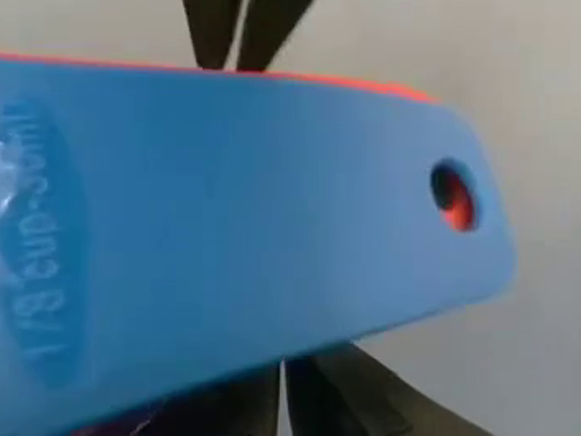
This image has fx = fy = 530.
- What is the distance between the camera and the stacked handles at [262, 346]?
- 53 mm.
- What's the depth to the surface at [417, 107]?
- 71 mm.
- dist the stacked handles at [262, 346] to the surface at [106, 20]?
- 115 mm.
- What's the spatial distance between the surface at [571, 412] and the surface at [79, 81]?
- 145 mm.
